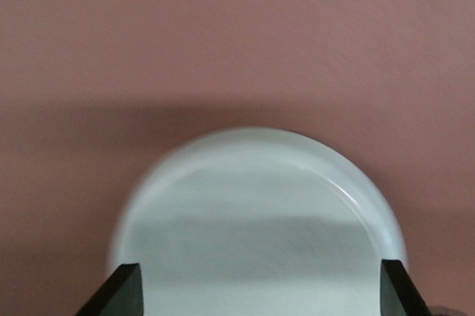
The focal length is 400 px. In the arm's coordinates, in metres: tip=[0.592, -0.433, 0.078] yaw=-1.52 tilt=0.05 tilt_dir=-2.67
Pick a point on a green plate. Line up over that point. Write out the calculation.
Green plate: at (254, 216)
Spot straight below the gripper: (267, 205)
Error right in the image ≈ -0.008 m
Error up in the image ≈ -0.008 m
Image right, in the arm's axes = (cos(yaw), sin(yaw)) = (cos(-1.52), sin(-1.52)) = (0.051, -0.999)
Image up, in the arm's axes = (-sin(yaw), cos(yaw)) = (0.999, 0.051)
Move = error right · image right + error up · image up = -0.008 · (0.051, -0.999) + (-0.008) · (0.999, 0.051) = (-0.008, 0.008) m
Target = tip + move = (0.592, -0.433) + (-0.008, 0.008) = (0.584, -0.425) m
Length of the move = √((-0.008)² + 0.008²) = 0.011 m
Already lined up (within 0.02 m)? 0.011 < 0.02, so yes
